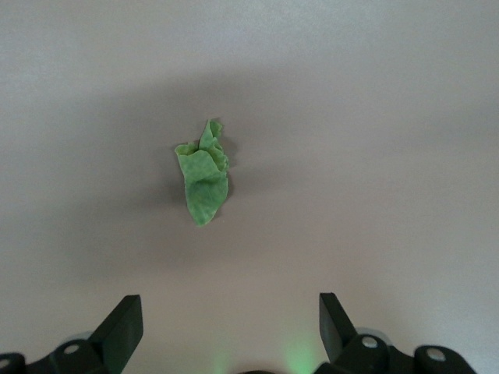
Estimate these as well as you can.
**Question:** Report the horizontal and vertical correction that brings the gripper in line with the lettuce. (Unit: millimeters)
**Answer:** 46 mm left / 50 mm up

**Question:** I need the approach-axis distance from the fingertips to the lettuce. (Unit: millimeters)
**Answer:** 218 mm

